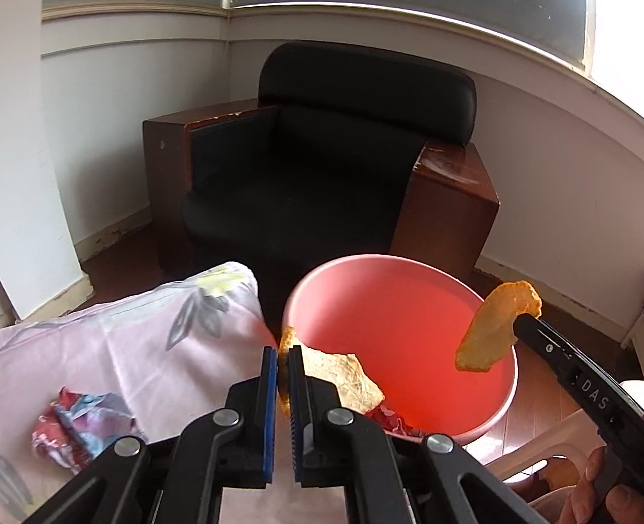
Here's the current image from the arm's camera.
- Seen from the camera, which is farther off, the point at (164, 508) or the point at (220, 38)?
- the point at (220, 38)
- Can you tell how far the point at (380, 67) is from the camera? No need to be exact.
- approximately 97 centimetres
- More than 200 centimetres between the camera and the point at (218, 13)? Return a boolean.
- false
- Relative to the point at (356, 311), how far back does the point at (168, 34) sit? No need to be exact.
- approximately 57 centimetres
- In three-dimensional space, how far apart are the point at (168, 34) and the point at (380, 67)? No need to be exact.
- approximately 84 centimetres
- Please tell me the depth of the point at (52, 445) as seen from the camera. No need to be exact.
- approximately 13 centimetres
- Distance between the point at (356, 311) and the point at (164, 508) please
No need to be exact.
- approximately 33 centimetres
